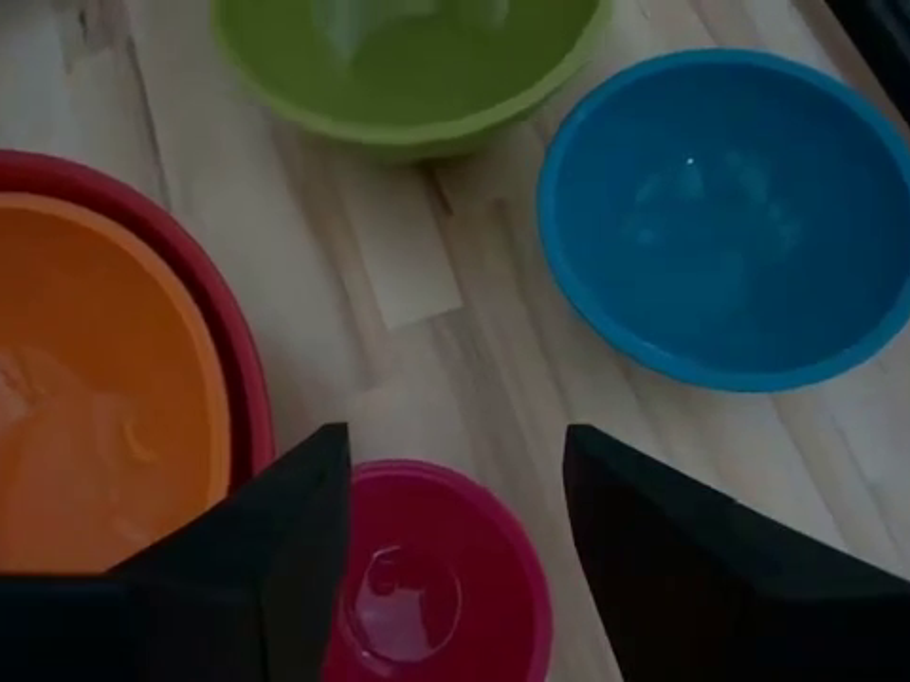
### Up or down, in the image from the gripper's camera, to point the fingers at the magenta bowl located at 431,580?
Down.

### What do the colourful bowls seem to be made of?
They seem to be made of smooth, glossy plastic.

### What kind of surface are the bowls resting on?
They are resting on a pale surface with a wood-grain look.

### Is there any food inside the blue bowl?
No, it's empty.

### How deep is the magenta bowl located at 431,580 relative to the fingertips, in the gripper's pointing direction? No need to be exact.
Roughly 0.12 m.

